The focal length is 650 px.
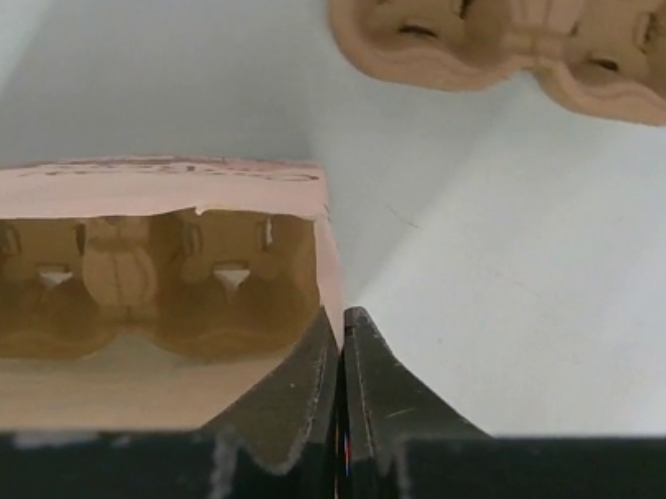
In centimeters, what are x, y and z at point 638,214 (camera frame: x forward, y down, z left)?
(40.2, -2.2, -19.4)

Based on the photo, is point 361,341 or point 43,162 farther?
point 43,162

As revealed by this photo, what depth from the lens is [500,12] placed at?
0.322 metres

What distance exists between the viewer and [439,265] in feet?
1.307

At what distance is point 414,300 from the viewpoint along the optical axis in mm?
402

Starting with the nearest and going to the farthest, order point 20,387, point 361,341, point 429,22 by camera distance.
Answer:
point 361,341 → point 20,387 → point 429,22

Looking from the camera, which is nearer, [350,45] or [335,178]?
[350,45]

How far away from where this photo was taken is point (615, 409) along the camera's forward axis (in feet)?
1.401

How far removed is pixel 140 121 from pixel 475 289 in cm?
22.5

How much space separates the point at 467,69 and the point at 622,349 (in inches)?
8.77

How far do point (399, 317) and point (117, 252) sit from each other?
173mm

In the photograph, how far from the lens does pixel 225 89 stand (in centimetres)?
37.0

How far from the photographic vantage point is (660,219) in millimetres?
403

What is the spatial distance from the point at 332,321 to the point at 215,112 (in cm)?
26.9

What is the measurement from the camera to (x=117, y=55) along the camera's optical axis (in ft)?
1.188

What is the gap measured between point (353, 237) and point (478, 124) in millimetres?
101

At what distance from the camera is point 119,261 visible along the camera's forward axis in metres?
0.330

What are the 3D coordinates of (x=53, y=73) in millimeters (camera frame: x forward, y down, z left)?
(361, -99, 156)

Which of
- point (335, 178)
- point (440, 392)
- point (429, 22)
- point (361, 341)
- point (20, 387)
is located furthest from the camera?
point (440, 392)

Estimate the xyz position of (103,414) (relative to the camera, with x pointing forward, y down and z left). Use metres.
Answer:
(0.300, 0.076, 0.106)

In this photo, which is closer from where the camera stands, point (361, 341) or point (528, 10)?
point (361, 341)

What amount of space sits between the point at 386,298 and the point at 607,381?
16.1 cm

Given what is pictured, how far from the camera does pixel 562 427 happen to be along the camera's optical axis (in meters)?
0.426
